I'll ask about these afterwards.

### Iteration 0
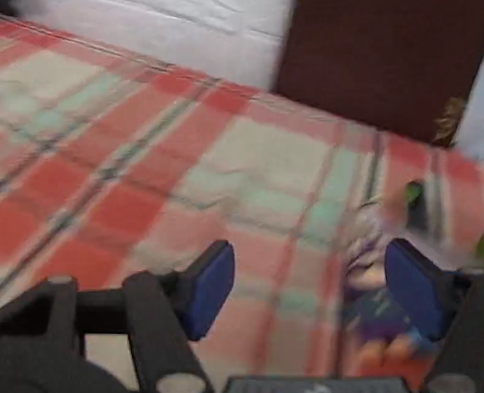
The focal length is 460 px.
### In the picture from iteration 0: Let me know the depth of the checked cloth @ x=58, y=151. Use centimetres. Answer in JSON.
{"result_cm": 27.0}

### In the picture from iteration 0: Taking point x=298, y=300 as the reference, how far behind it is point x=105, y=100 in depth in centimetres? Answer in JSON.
{"result_cm": 12.3}


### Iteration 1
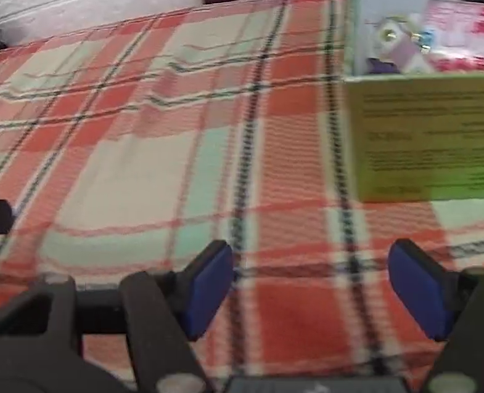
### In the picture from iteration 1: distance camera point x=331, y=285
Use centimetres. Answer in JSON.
{"result_cm": 18.0}

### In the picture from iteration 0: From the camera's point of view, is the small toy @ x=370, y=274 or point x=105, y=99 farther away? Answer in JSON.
{"result": "point x=105, y=99"}

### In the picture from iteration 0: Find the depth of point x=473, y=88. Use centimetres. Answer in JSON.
{"result_cm": 34.8}

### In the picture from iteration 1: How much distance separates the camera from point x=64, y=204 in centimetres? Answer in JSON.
{"result_cm": 26.6}

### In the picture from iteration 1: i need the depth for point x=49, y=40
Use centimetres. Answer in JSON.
{"result_cm": 53.2}

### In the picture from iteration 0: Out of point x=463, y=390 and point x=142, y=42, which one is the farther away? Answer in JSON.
{"result": "point x=142, y=42"}

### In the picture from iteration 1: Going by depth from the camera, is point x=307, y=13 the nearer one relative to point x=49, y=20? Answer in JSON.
{"result": true}

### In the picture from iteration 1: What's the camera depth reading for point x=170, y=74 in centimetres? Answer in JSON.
{"result_cm": 35.4}

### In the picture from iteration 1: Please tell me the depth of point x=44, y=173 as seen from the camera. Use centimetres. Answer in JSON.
{"result_cm": 29.8}

